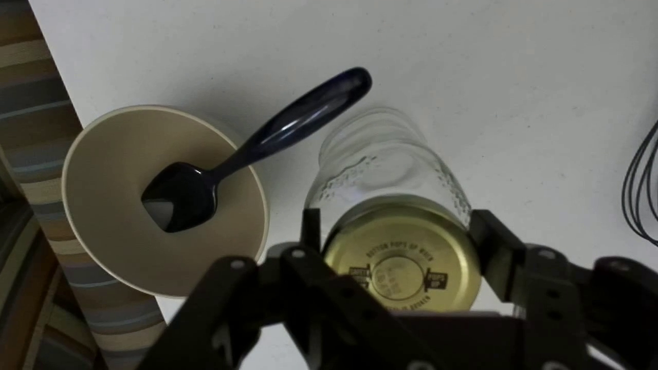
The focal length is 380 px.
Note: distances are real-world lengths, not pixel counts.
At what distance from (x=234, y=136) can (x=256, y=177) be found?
3.6cm

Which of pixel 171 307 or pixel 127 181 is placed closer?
pixel 127 181

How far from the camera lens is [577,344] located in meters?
0.08

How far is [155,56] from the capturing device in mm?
294

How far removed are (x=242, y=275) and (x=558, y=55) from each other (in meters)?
0.28

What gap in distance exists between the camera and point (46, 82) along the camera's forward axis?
1.225ft

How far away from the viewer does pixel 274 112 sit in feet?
0.99

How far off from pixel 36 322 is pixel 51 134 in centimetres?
22.7

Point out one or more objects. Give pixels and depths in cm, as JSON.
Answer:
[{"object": "dark spoon", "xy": [256, 146], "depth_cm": 20.8}]

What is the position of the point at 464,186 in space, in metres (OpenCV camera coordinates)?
(0.114, 0.000, 0.316)

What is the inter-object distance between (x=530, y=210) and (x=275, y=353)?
11.17 inches

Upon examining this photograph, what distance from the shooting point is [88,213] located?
0.926 feet

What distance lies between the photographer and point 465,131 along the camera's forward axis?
29.9 cm

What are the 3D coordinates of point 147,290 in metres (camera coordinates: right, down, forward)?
(-0.140, 0.080, 0.290)

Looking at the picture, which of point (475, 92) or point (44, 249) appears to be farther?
point (44, 249)

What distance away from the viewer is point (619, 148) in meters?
0.30

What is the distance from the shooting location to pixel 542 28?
10.62 inches

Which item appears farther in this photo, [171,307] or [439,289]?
[171,307]
